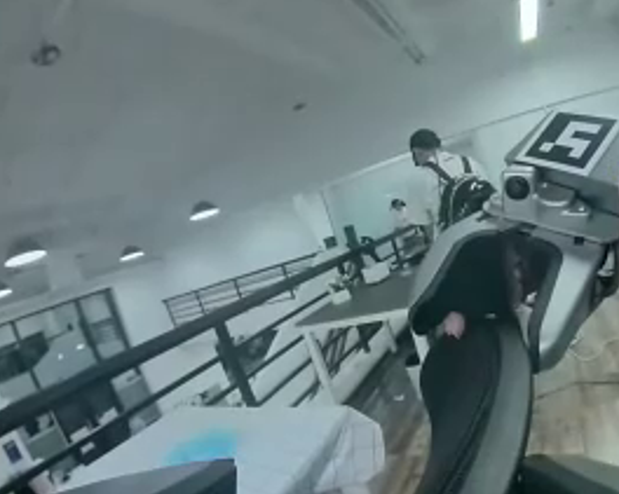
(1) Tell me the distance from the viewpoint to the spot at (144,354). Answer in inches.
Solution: About 69.7in from the camera.
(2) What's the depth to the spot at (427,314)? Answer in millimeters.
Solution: I'd say 211mm.
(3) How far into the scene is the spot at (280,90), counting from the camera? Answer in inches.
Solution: It's about 196.1in away.
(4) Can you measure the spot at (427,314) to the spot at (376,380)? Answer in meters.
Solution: Close to 2.860m.
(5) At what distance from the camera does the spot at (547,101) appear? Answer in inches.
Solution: Approximately 173.7in.
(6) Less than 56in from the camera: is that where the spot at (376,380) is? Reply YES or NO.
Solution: NO
